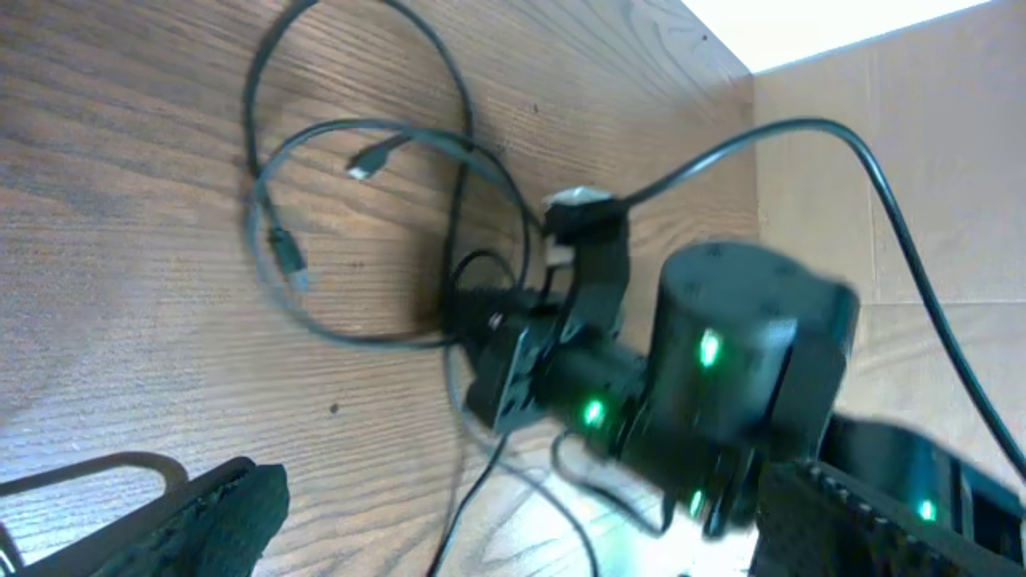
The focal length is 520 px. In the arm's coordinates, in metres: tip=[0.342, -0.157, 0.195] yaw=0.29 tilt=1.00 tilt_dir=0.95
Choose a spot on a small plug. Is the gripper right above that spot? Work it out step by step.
Small plug: at (286, 250)
Spot straight below the gripper: (149, 391)
Gap right in the image ≈ 0.056 m
Gap up in the image ≈ 0.069 m
Image right, in the arm's axes = (cos(yaw), sin(yaw)) = (cos(0.29), sin(0.29)) = (0.958, 0.286)
Image up, in the arm's axes = (-sin(yaw), cos(yaw)) = (-0.286, 0.958)
Move = gap right × image right + gap up × image up = 0.056 × (0.958, 0.286) + 0.069 × (-0.286, 0.958) = (0.034, 0.082) m
Goal = tip + move = (0.342, -0.157) + (0.034, 0.082) = (0.376, -0.075) m
Distance to move = √(0.034² + 0.082²) = 0.089 m
Lined up (within 0.02 m)? 0.089 ≥ 0.02, so no
